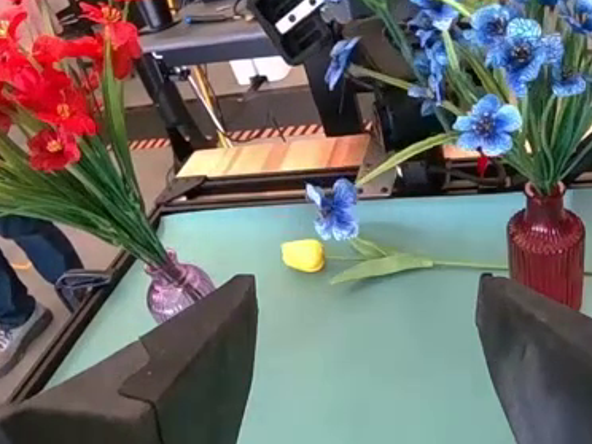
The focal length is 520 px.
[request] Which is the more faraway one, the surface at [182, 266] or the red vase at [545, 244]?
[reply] surface at [182, 266]
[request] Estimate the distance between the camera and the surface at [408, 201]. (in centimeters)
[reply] 56.3
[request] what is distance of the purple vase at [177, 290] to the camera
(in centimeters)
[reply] 45.7
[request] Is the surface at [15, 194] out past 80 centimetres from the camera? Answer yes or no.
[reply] No.
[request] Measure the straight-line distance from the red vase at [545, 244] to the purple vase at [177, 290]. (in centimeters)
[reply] 30.5
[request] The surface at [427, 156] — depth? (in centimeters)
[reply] 55.7
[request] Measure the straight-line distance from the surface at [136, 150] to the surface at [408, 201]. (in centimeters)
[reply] 259.8
